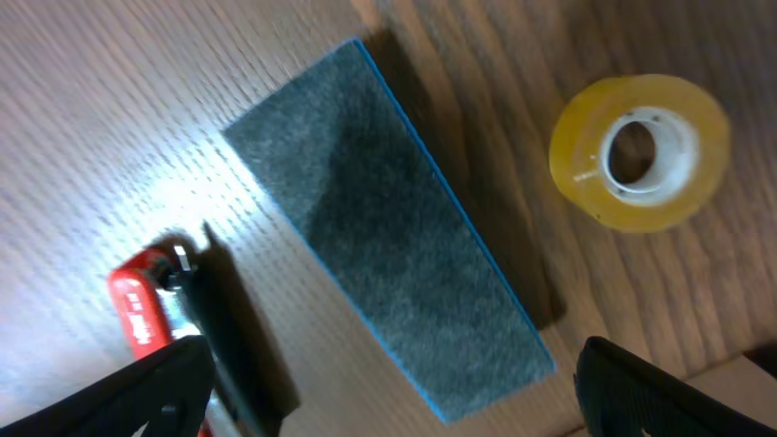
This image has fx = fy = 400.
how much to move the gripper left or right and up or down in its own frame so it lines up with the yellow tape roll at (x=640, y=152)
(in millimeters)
right 98 millimeters / up 29 millimeters
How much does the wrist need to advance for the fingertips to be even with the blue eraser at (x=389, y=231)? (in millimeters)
48 millimeters
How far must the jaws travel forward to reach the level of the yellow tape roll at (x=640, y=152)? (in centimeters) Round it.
8 centimeters
